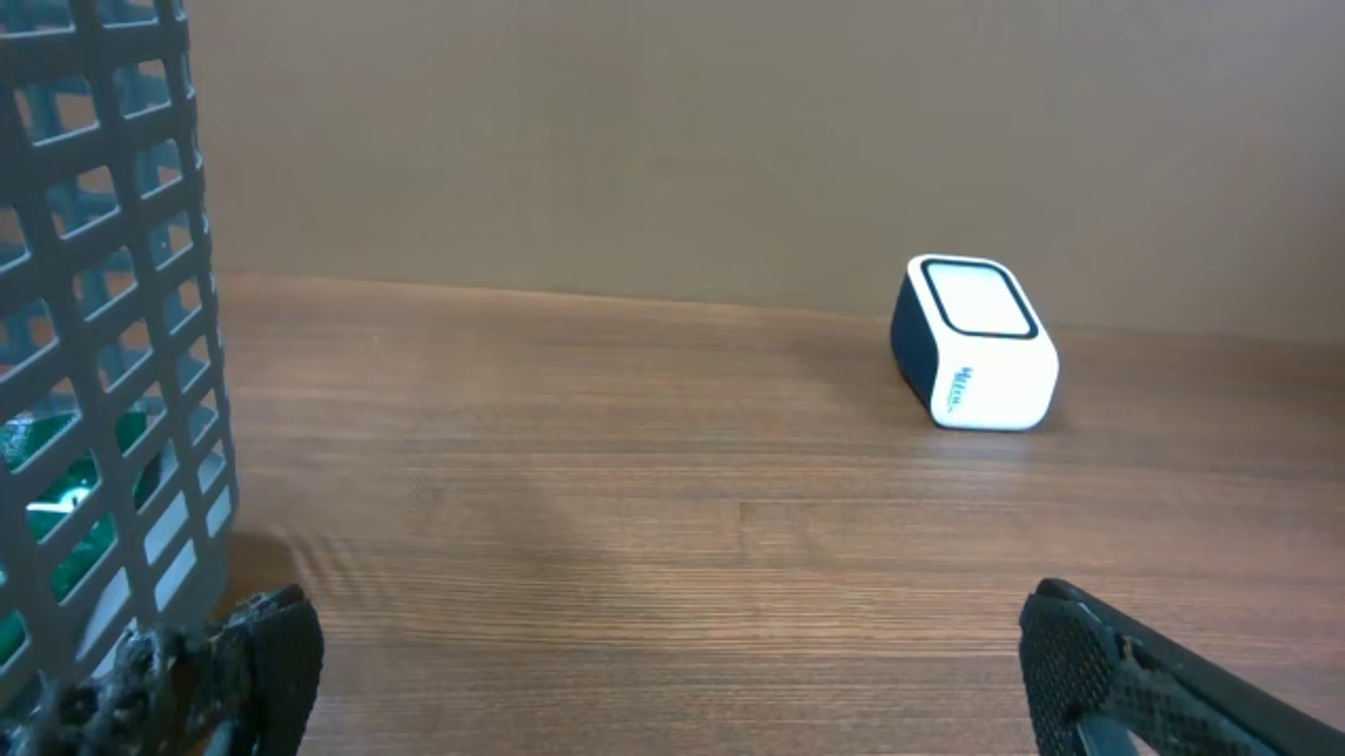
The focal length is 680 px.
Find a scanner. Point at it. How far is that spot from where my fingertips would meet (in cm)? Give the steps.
Where the fingertips would meet: pixel (667, 620), depth ≈ 9.5 cm
Scanner: pixel (974, 343), depth ≈ 46.3 cm
Ahead = object depth − fingertip depth = 46.3 − 9.5 = 36.8 cm
Right of the fingertips ≈ 20.5 cm
Down from the fingertips ≈ -5.8 cm
Total distance = √(ahead² + right² + down²) = √(36.8² + 20.5² + (-5.8)²) = 42.5 cm
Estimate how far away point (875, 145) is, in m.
0.568
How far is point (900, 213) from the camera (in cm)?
60.0
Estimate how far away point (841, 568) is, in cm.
35.4
